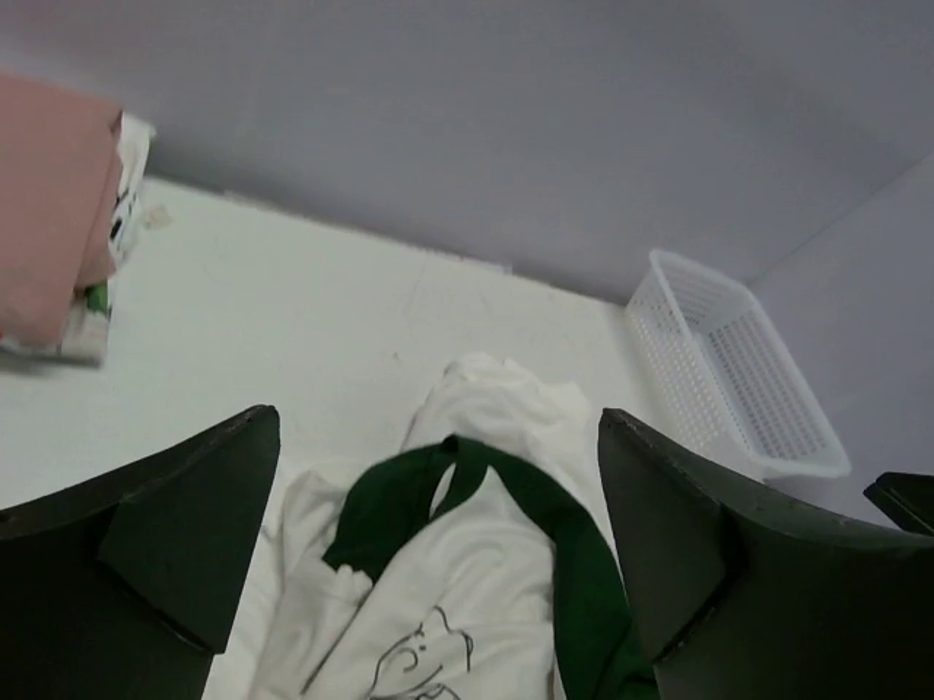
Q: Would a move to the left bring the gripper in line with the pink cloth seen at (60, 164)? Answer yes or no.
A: yes
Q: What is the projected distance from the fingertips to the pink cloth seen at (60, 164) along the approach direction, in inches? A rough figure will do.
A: 12 inches
